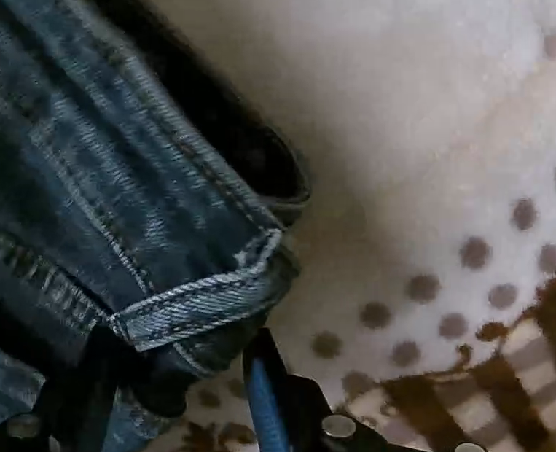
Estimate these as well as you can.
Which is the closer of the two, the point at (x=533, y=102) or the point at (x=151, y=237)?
the point at (x=151, y=237)
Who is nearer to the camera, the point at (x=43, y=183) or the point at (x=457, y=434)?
That's the point at (x=43, y=183).
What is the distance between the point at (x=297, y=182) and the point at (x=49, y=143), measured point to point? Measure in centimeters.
Somewhere around 6.5cm.
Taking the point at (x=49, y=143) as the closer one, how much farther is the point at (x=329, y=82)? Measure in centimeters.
It's 2.9cm deeper.
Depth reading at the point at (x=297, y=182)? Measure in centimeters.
12.1cm from the camera.
